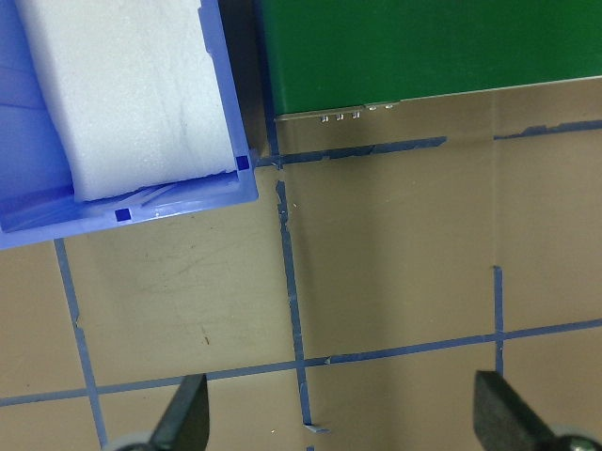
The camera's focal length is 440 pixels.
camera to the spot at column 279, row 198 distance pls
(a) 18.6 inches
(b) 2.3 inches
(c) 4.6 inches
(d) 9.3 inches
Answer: (a)
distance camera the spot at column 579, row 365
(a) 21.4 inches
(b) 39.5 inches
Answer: (a)
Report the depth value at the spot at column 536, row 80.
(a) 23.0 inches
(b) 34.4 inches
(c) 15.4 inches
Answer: (c)
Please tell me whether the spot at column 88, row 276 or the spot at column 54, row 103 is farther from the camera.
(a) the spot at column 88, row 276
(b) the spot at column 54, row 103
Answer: (a)
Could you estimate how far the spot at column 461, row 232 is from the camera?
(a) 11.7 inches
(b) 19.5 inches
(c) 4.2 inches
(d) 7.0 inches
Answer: (b)
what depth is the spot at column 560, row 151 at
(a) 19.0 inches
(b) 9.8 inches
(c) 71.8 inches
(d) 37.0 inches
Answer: (a)
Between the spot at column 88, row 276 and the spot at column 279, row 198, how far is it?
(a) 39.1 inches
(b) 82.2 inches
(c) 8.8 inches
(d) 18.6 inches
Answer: (c)
